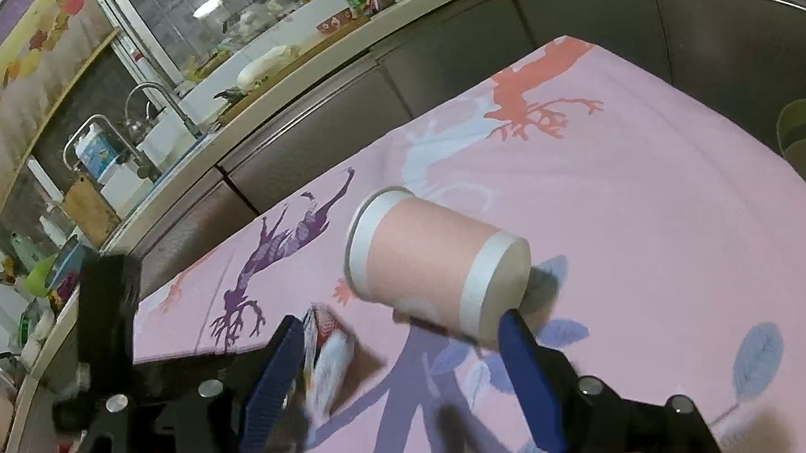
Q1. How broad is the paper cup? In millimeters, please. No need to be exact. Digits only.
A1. 55

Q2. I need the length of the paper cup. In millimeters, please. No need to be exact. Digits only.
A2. 94

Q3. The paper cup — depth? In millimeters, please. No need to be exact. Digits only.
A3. 147

